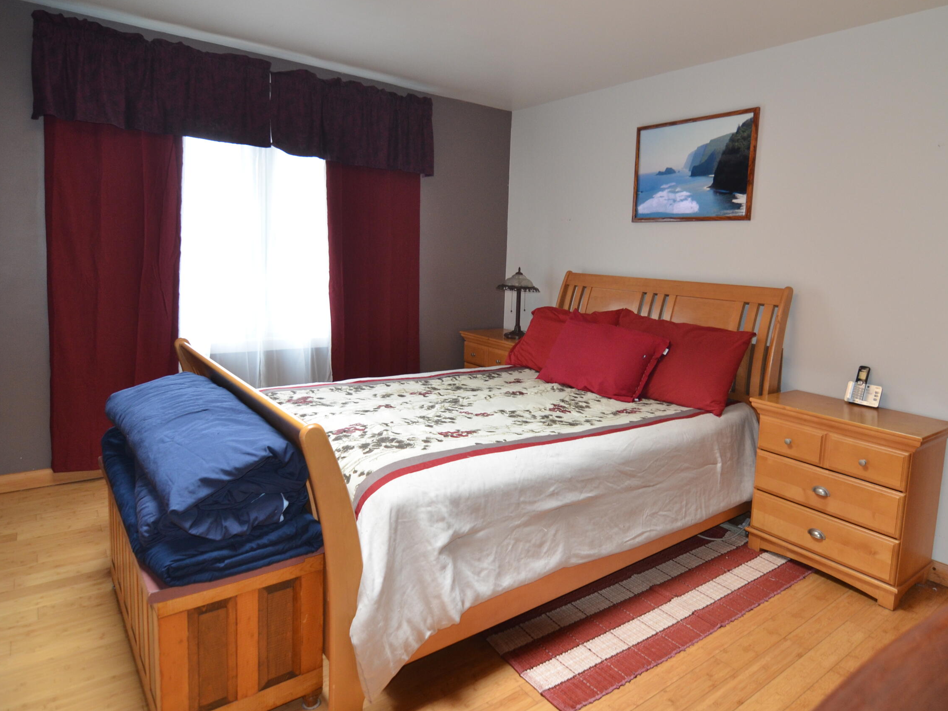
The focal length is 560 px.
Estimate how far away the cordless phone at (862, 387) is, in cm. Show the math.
Edge pixels: (868, 366), (860, 404)
Actual size across the line of sight ≈ 17.7 cm
Size in the image = √((868 − 860)² + (404 − 366)²) = 39 px
Distance from the camera = focal length × actual size ÷ size in the image = 560 × 17.7 ÷ 39 = 254.2 cm
